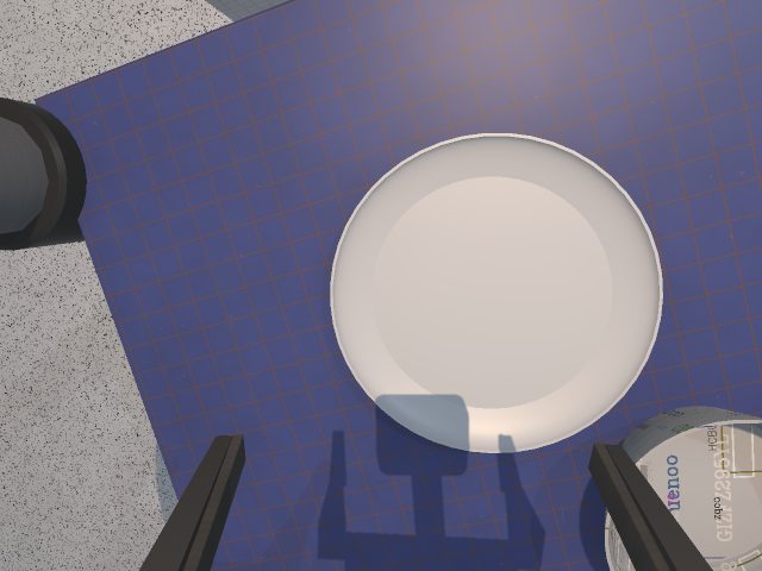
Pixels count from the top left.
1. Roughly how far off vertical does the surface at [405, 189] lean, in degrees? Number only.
67
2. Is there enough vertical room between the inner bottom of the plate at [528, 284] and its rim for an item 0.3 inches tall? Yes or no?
Yes
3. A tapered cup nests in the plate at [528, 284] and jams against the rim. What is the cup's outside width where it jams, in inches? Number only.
6.8
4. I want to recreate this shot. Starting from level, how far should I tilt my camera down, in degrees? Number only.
77
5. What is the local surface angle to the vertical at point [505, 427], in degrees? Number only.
66
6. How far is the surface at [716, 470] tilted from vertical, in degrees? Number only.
90
